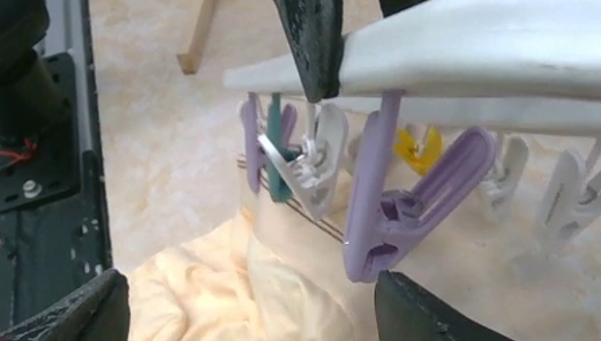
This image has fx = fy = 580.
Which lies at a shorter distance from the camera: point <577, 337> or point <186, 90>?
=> Point <577, 337>
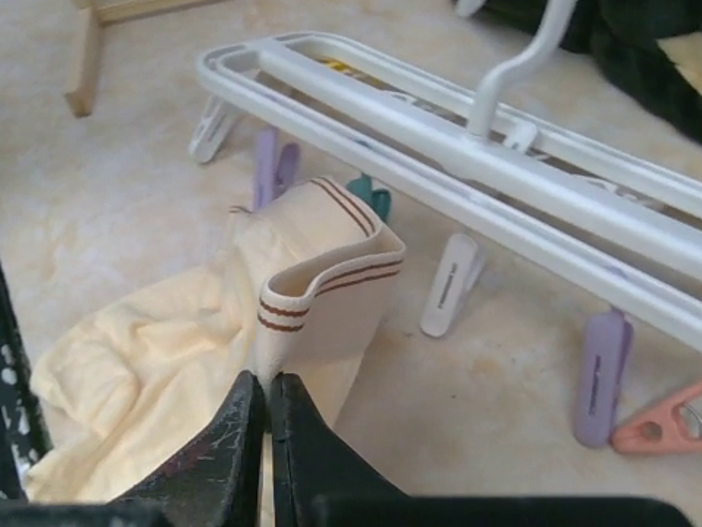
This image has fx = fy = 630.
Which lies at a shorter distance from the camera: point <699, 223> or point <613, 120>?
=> Point <699, 223>
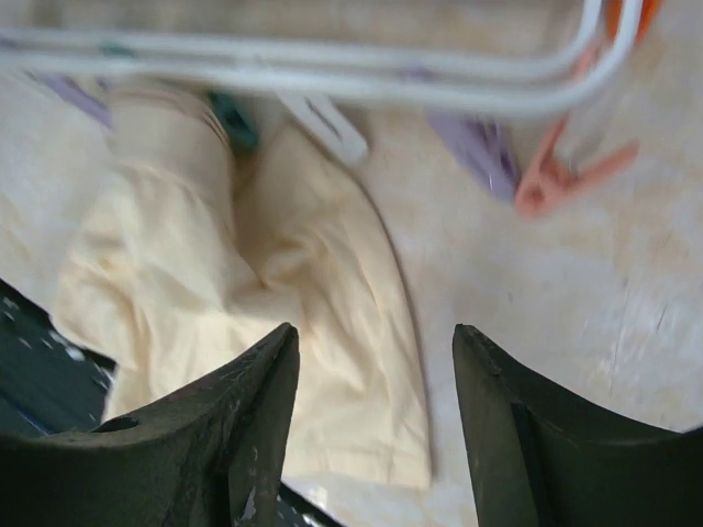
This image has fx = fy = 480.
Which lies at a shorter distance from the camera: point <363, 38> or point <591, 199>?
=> Point <591, 199>
